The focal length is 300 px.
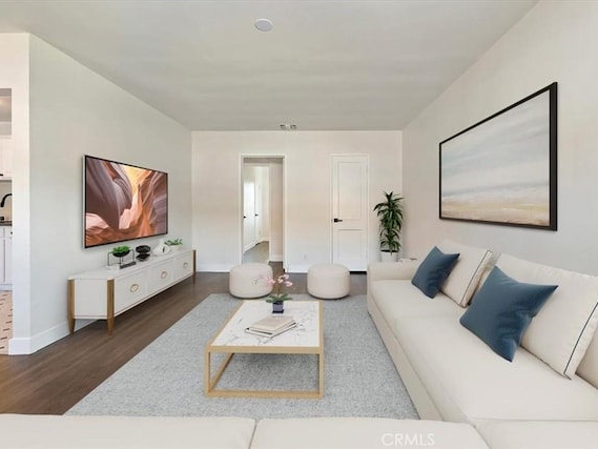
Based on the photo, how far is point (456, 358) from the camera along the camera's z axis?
1.42m

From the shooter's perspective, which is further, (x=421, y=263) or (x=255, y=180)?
(x=255, y=180)

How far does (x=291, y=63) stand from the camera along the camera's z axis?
291 cm

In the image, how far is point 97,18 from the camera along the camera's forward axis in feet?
7.52

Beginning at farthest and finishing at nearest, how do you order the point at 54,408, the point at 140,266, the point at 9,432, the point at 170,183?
1. the point at 170,183
2. the point at 140,266
3. the point at 54,408
4. the point at 9,432

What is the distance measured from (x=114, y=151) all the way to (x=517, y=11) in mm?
4041

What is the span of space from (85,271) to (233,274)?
5.06ft

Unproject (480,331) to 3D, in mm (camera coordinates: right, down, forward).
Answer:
(1006, 592, 1595)

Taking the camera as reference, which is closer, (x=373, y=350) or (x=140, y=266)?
(x=373, y=350)

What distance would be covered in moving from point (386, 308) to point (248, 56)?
2.58 m

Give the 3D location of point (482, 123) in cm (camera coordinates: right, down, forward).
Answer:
(170, -93, 267)

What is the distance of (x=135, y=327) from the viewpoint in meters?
3.00

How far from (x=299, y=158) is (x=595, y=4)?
4265 mm

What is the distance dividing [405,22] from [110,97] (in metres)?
3.19

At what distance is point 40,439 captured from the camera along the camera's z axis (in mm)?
896

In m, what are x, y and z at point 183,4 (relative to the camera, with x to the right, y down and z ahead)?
(-0.81, -1.54, 2.11)

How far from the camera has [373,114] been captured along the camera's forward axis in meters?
4.45

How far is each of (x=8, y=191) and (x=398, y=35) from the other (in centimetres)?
583

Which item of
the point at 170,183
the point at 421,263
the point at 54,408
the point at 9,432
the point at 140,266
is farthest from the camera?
the point at 170,183

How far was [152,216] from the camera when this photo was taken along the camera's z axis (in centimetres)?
427

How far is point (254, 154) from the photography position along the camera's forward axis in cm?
558

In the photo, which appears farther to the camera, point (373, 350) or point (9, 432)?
point (373, 350)

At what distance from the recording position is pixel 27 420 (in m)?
1.00
